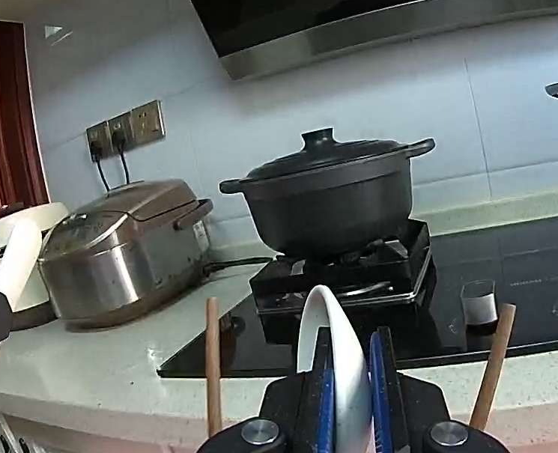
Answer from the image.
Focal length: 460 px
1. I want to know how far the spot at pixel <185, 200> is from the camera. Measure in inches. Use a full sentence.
The spot at pixel <185, 200> is at a depth of 34.4 inches.
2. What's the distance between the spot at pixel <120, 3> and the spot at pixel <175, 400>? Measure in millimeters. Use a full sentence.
The vector from the spot at pixel <120, 3> to the spot at pixel <175, 400> has a length of 1005 millimeters.
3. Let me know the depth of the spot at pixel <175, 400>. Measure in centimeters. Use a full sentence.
The camera is separated from the spot at pixel <175, 400> by 42.8 centimeters.
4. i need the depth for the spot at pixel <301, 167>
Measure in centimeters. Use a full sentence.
The spot at pixel <301, 167> has a depth from the camera of 55.5 centimeters.
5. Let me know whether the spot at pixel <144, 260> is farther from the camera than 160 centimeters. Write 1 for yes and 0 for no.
0
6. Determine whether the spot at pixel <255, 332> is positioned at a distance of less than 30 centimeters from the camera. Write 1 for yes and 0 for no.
0
